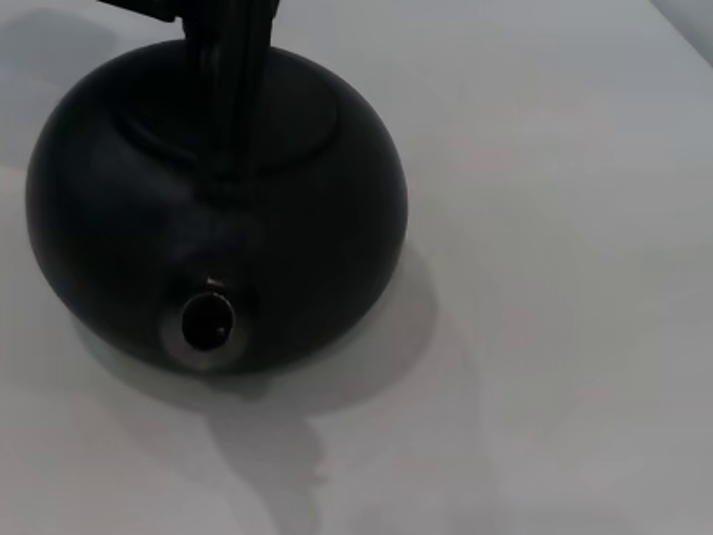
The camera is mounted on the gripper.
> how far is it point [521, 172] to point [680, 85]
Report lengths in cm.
around 12.8 centimeters
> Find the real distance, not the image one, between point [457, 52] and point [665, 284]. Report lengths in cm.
around 17.4 centimeters
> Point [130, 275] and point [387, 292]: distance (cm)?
around 11.8 centimeters
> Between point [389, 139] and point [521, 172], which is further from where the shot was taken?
point [521, 172]
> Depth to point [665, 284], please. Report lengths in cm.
around 42.1 centimeters
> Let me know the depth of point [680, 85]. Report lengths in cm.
around 53.4 centimeters
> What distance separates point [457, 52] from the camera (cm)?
around 52.8 centimeters
